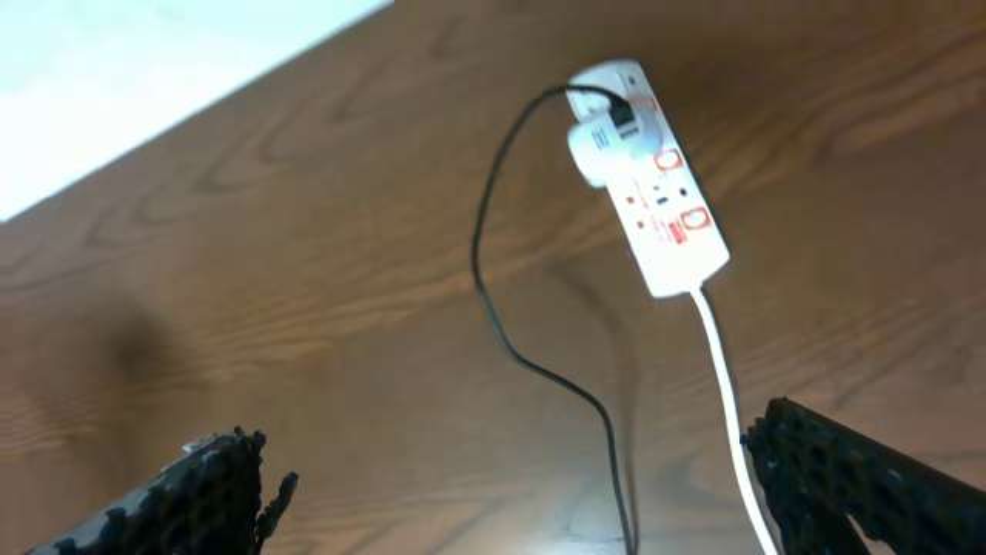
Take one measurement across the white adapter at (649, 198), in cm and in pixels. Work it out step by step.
Actual size ≈ 20.9 cm
Opposite edges: (586, 69), (693, 288)
Apparent size = √((693 - 586)² + (288 - 69)²) = 244 px
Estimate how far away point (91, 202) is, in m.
0.676
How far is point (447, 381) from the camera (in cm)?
45.7
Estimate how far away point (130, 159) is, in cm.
66.5
